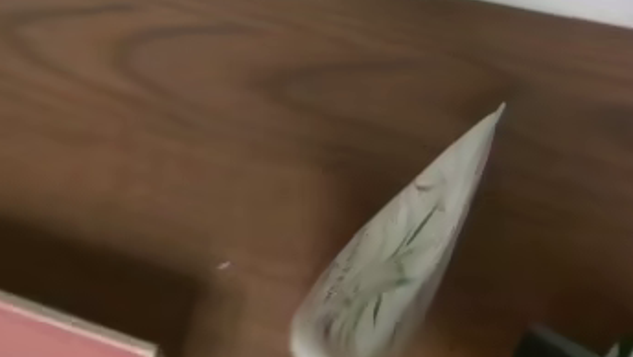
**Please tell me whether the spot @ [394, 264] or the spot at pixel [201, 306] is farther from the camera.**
spot at pixel [201, 306]

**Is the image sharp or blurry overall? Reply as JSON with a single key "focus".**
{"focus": "blurry"}

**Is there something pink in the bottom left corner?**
Yes, a pink surface with a pale edge is partly visible there.

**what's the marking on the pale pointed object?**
thin dark green-grey leaf-like streaks

